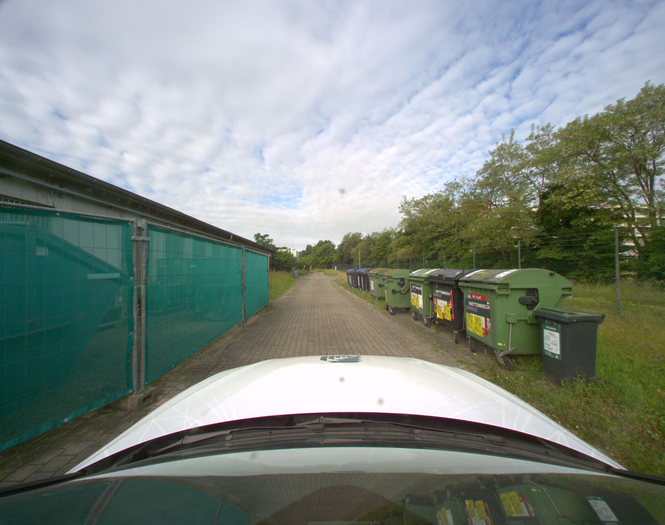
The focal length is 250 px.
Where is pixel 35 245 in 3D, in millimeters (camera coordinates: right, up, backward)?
(-2446, 125, -2015)

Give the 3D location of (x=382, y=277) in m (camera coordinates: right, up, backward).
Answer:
(1.62, -0.57, -8.80)

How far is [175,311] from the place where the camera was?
3.40 m

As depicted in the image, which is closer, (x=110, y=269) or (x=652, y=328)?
(x=110, y=269)

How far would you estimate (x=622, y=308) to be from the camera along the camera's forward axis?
7.57 meters

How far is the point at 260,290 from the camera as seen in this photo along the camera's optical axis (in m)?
8.21

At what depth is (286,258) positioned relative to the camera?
36.2 meters

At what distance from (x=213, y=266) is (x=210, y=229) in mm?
12038

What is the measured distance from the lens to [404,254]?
49023mm

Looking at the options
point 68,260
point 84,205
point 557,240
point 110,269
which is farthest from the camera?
point 557,240

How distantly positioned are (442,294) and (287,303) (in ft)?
22.3

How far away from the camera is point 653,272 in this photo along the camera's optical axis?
15.6m

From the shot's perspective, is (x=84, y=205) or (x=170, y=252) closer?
(x=170, y=252)

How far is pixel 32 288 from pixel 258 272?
5.88 metres

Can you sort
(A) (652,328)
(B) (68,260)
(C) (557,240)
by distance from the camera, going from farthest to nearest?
(C) (557,240) > (A) (652,328) > (B) (68,260)

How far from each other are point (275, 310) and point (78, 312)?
6541mm

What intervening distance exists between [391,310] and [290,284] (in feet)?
49.4

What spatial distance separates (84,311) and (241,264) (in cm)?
374

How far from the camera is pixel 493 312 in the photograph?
359 centimetres

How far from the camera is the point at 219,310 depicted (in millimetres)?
4704

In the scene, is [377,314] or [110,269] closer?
[110,269]

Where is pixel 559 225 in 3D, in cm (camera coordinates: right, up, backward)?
(1857, 295, -2075)

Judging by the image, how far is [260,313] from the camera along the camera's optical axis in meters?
8.04
